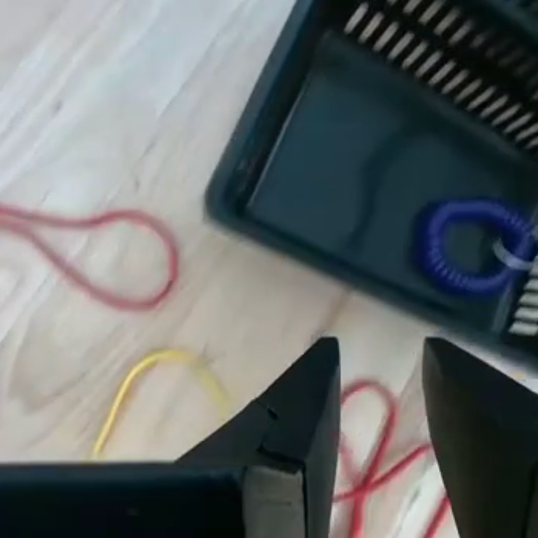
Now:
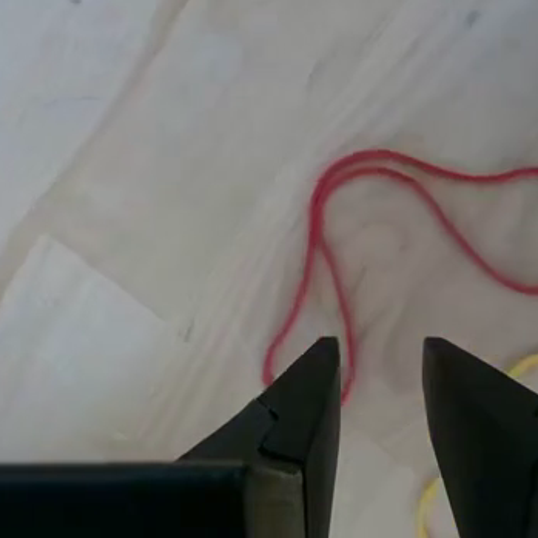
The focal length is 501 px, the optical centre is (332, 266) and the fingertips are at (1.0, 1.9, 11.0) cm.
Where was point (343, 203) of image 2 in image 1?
out of view
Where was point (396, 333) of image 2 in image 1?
[21, 359]
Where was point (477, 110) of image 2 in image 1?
[70, 171]
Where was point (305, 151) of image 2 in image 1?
out of view
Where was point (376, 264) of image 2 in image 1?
out of view
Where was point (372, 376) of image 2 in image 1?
[5, 401]
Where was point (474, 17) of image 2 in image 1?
[59, 106]
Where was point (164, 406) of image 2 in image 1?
out of view
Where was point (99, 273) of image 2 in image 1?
out of view
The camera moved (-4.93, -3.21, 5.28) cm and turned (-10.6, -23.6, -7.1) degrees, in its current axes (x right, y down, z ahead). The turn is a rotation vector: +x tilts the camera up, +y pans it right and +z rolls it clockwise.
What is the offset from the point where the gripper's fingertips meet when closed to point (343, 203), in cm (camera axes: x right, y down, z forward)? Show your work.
In image 1: out of view, so can't triangulate
Depth ~ 14.4 cm
Right of the camera = (x - centre x) * depth / focal length = (343 - 332) * 14.4 / 501 = 0.3 cm
Down from the camera = (y - centre y) * depth / focal length = (203 - 266) * 14.4 / 501 = -1.8 cm
Offset = (right, down, depth) - fingertips = (0.3, -1.8, 14.4) - (1.0, 1.9, 11.0) = (-0.7, -3.7, 3.4) cm
Between the fingers? no
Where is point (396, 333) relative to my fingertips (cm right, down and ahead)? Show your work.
In image 1: (21, 359)
Lens distortion: small
Without the rotation = (21, 359) rotated by (10.6, 23.6, 7.1) degrees = (259, 236)
Shift in x = 259 - 396 = -137 px
Pixels from centre = 259 - 332 = -73 px
Depth = (focal length * move right - pixels from centre * move ahead) / shift = (501 * (-4.93) - (-73) * 5.28) / (-137) = (-2469.93 - (-385.44)) / (-137) = -2084.49 / (-137) = 15.2 cm
Right of the camera = (x - centre x) * depth / focal length = (396 - 332) * 15.2 / 501 = 1.9 cm
Down from the camera = (y - centre y) * depth / focal length = (333 - 266) * 15.2 / 501 = 2.0 cm
Offset = (right, down, depth) - fingertips = (1.9, 2.0, 15.2) - (1.0, 1.9, 11.0) = (0.9, 0.1, 4.2) cm
Between the fingers? no
